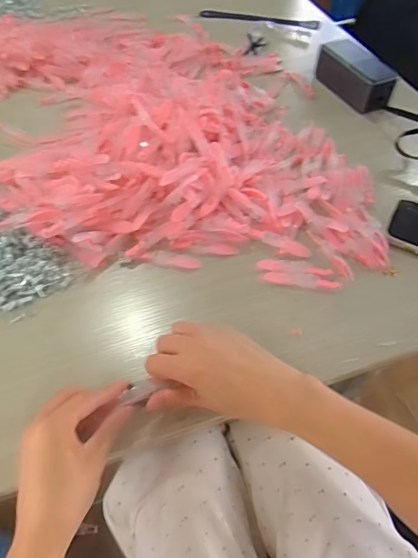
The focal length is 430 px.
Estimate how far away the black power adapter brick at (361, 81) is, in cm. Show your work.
Edges: (320, 48), (388, 101)
Real span ≈ 12.7 cm
Apparent span = √((388 − 320)² + (101 − 48)²) = 86 px
Distance = focal length × real span ÷ apparent span = 430 × 12.7 ÷ 86 = 63.5 cm
